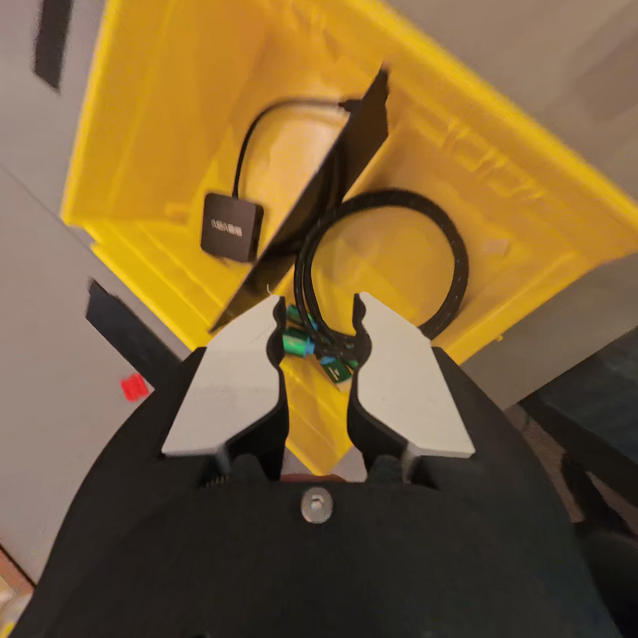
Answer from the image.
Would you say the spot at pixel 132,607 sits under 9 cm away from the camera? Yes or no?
yes

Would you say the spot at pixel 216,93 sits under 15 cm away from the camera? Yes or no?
no

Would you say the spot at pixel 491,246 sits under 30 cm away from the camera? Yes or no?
yes

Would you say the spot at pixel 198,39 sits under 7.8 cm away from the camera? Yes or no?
no

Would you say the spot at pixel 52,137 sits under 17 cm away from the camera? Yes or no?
no

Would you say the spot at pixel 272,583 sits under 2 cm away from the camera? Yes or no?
no

